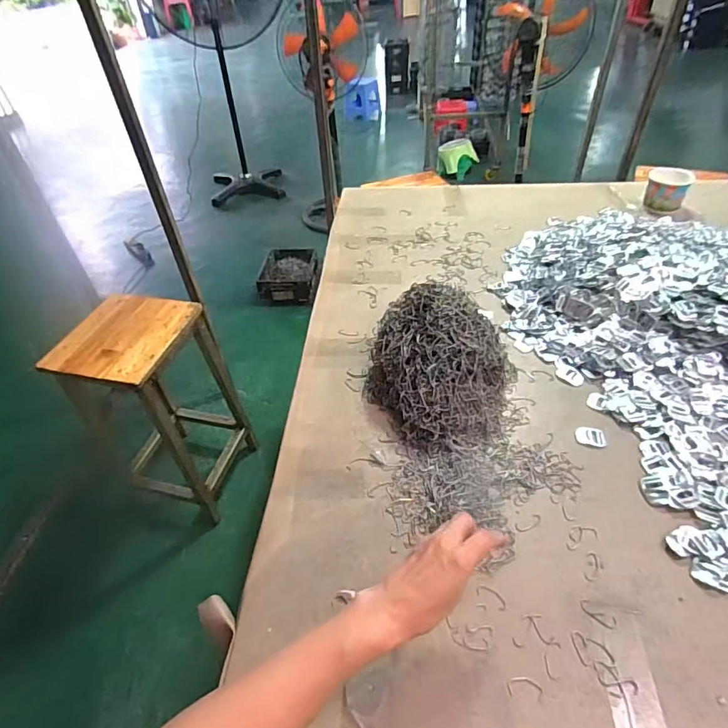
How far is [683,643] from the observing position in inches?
18.36

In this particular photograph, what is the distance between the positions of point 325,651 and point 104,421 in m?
1.212

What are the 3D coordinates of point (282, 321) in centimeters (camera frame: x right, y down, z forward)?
(-36.7, -19.4, 210.7)

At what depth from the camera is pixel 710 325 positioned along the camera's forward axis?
0.725 meters

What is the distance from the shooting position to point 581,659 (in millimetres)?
463

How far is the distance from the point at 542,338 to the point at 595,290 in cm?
12.3

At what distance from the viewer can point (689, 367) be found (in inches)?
27.98

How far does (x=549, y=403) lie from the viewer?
70.1 cm

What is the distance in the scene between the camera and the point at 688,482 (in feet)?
1.916

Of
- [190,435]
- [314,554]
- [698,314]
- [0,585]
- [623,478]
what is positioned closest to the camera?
[314,554]

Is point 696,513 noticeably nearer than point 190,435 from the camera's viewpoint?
Yes

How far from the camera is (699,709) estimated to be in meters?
0.427

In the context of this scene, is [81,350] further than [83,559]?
No

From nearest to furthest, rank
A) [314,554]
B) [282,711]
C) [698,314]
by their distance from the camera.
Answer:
1. [282,711]
2. [314,554]
3. [698,314]

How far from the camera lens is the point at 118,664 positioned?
1164mm

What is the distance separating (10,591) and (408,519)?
1.320m

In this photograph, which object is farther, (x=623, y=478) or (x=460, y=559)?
(x=623, y=478)

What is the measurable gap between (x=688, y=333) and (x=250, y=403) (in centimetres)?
143.2

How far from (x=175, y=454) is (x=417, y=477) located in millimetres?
817

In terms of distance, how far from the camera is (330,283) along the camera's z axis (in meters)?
0.965

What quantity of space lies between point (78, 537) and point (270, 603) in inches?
42.43

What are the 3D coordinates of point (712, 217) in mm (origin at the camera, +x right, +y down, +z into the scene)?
(811, -340, 1083)

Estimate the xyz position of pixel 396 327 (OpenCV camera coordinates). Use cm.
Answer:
(4.9, -5.5, 70.0)
